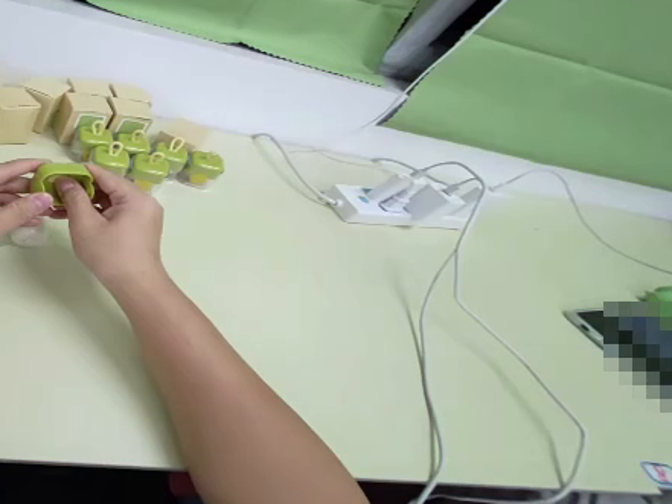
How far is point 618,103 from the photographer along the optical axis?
0.949m

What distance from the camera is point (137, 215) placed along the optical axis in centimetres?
32.5

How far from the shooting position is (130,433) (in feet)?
1.087

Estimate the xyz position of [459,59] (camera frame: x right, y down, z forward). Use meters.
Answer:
(0.144, -0.330, 0.760)

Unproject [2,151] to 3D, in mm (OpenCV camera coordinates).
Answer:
(-340, -147, 445)

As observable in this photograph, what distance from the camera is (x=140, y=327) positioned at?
1.046ft

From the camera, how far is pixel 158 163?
1.676 ft

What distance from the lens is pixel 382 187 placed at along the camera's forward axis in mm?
714

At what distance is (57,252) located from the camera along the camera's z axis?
379 millimetres

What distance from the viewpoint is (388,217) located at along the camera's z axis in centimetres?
72.7

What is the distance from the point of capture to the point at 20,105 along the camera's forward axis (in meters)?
0.418
